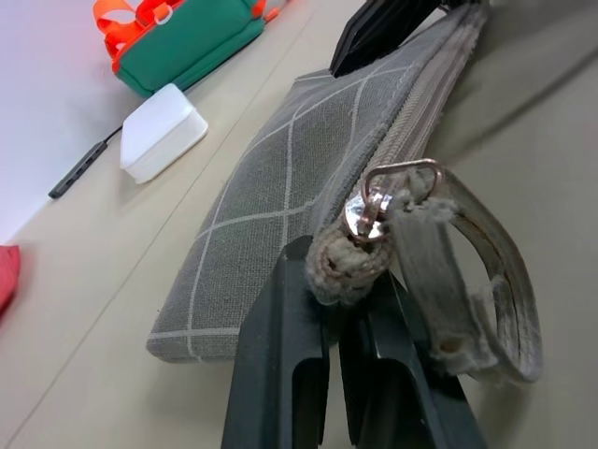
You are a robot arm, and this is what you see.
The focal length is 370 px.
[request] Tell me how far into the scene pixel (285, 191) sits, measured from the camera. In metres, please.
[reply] approx. 0.134 metres
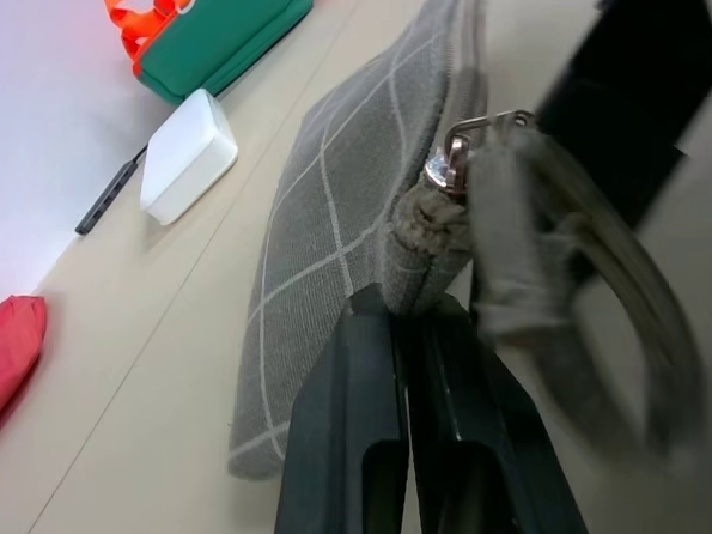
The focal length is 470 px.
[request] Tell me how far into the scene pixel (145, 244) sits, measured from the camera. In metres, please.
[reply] approx. 0.410 metres
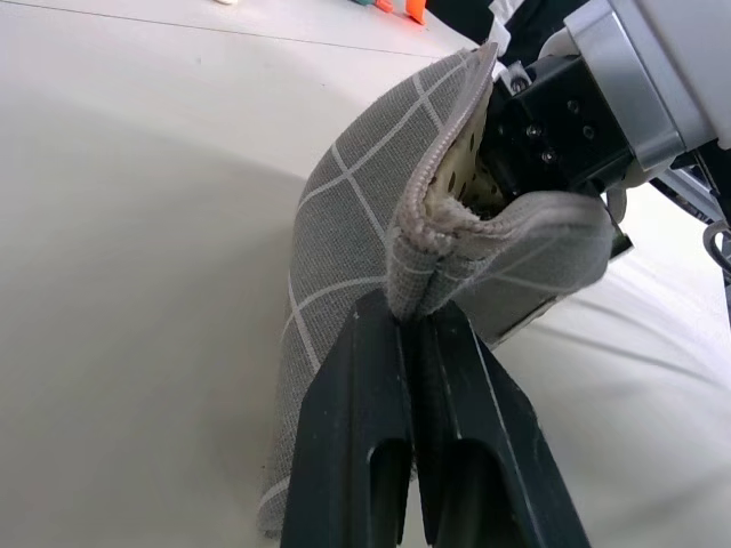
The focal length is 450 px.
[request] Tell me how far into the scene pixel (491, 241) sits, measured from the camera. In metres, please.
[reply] approx. 0.065 metres
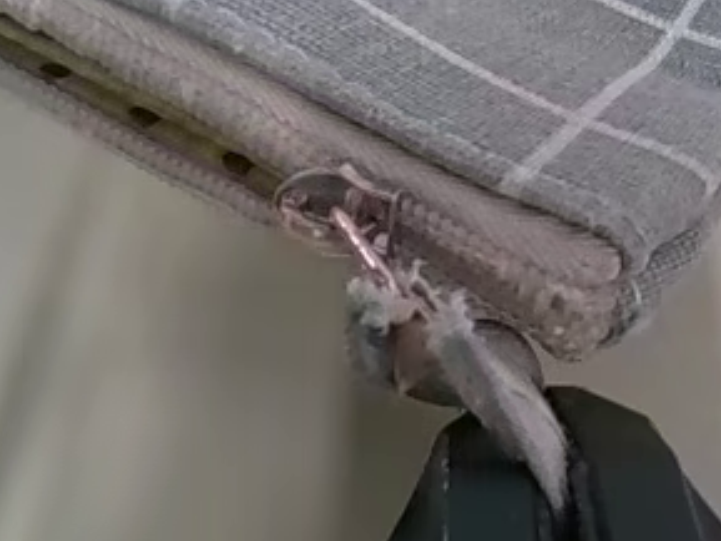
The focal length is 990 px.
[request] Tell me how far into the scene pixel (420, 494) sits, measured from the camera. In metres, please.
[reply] approx. 0.073 metres
